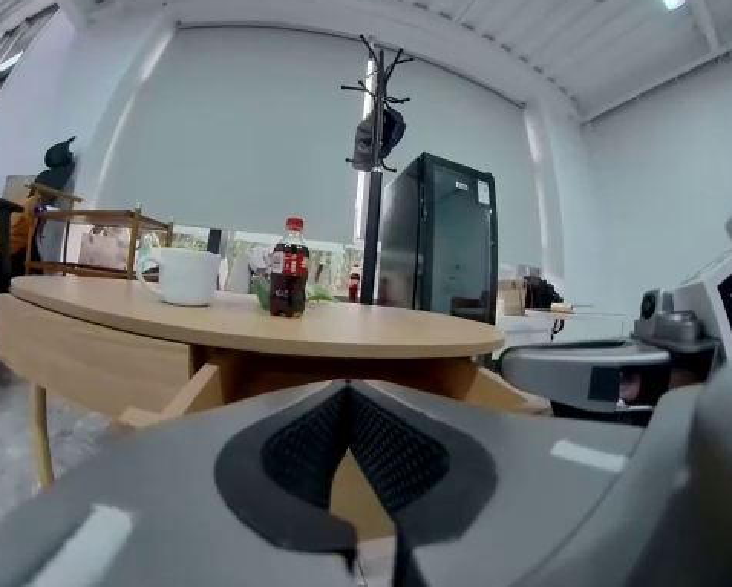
The spot at pixel (210,198) lies at roughly 44.1 inches from the camera.
Measured from the camera, the closer of the spot at pixel (522,172) and the spot at pixel (412,291) is the spot at pixel (412,291).
For the spot at pixel (492,92) versus the spot at pixel (441,167), the deeper object is the spot at pixel (492,92).
The camera depth at the spot at pixel (388,147) is 33.6 inches.
From the viewpoint of this photo, the spot at pixel (426,302) is 32.2 inches away.
